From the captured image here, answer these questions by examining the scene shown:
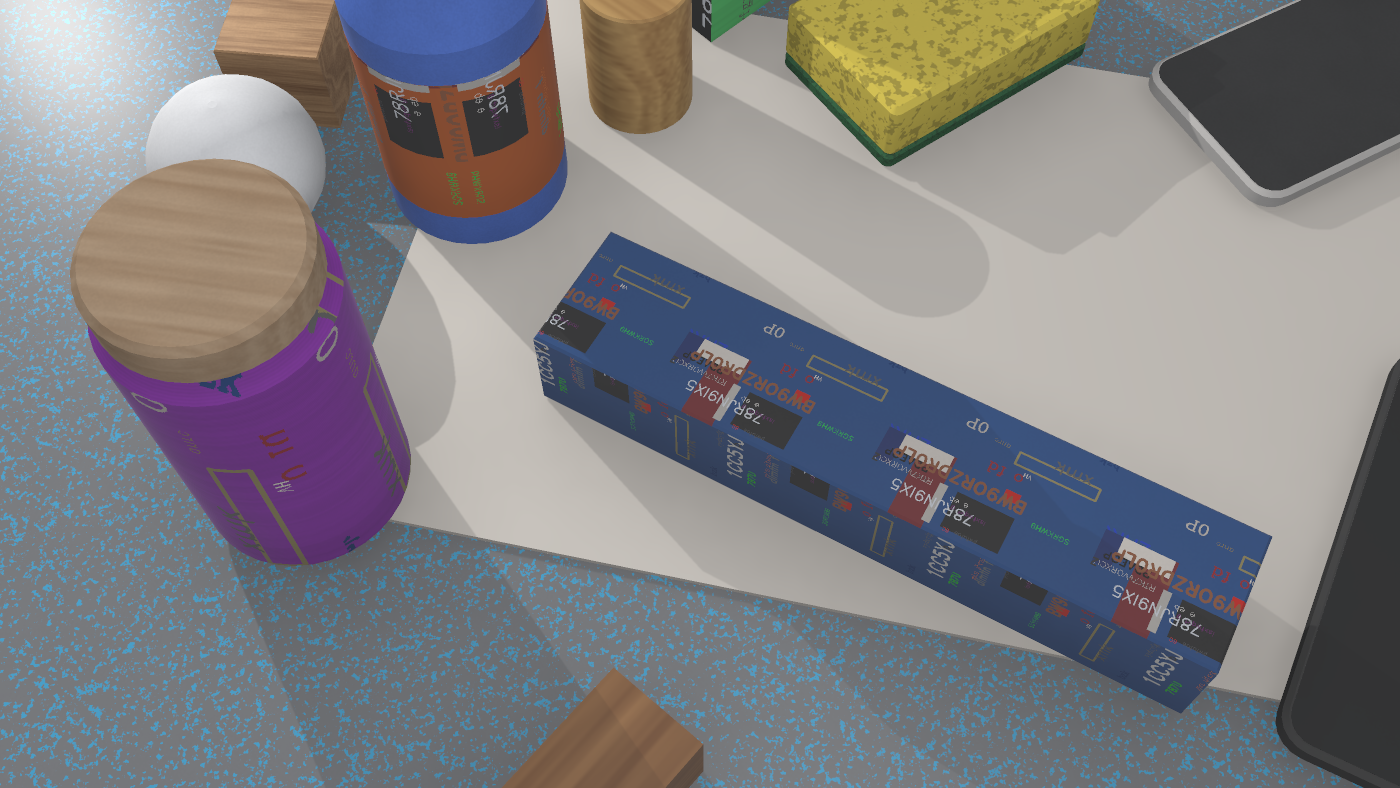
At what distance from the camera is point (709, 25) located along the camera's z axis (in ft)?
1.750

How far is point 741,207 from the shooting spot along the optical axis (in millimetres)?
503

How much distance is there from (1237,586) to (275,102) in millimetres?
325

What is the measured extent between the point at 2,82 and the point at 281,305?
27.0 centimetres

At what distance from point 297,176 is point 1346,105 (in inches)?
14.30

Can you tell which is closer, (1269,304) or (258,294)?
(258,294)

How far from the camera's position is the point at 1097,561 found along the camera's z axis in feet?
1.308

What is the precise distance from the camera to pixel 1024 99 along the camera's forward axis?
0.527 m

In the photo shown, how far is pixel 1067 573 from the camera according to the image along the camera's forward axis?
39.7 cm

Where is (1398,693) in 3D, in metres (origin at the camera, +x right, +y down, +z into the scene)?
(0.197, 0.084, 0.409)

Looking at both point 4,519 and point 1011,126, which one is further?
point 1011,126

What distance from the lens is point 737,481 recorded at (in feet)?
1.450

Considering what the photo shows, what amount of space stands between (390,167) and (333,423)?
0.129 metres

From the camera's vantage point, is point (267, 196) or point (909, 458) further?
point (909, 458)

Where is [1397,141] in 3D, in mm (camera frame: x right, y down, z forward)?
(244, -88, 509)

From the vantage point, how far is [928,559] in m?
0.418

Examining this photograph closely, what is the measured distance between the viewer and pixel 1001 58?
0.500 metres
